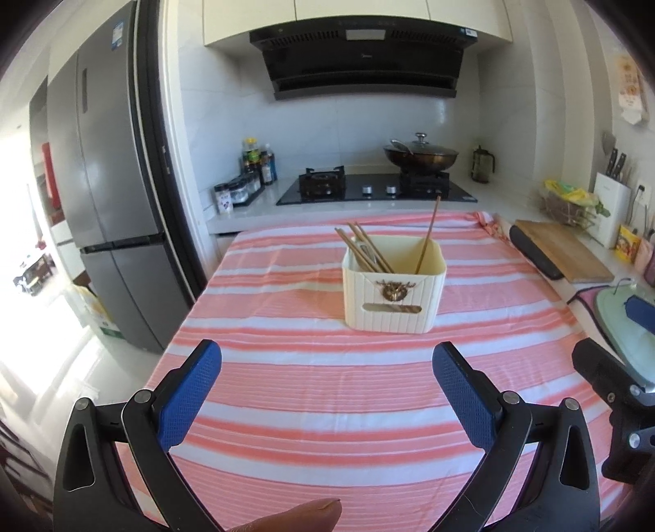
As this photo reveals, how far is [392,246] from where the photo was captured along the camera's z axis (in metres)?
0.46

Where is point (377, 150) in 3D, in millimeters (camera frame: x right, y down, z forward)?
(268, -614, 1168)

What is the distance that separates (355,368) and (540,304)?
0.43 meters

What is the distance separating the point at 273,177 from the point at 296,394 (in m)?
1.12

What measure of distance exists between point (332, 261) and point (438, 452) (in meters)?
0.48

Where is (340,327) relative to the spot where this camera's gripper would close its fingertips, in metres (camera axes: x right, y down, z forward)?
(0.027, 0.066, 0.306)

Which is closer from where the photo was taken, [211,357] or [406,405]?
[211,357]

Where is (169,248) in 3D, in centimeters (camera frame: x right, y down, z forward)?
(-59.4, -8.7, 83.5)

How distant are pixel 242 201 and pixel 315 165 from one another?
508 millimetres

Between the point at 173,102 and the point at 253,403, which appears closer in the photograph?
the point at 253,403

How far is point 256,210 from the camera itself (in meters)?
0.86

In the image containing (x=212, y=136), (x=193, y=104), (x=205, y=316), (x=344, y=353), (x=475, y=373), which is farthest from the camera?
(x=212, y=136)

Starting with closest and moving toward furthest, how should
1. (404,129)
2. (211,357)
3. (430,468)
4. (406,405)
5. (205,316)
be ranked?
(211,357) < (430,468) < (406,405) < (205,316) < (404,129)

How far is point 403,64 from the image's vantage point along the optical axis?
78.9 centimetres

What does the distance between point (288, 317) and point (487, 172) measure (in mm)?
1187

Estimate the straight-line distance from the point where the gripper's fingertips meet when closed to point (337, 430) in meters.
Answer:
0.23

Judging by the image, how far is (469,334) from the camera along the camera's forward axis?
0.38 meters

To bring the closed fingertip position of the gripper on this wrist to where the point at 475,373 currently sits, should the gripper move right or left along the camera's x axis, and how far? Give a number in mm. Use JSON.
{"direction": "right", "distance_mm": 57}

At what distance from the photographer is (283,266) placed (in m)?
0.62

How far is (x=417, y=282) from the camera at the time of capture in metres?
0.35

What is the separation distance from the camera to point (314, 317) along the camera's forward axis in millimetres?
465

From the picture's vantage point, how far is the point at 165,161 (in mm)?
633

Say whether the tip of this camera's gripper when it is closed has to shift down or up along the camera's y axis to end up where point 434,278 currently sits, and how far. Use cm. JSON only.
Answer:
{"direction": "up", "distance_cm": 2.4}

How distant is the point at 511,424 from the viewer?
1.97 inches

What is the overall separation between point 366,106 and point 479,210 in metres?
0.76

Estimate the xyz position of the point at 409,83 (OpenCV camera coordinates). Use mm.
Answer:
(392, -872, 893)

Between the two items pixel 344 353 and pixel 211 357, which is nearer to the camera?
pixel 211 357
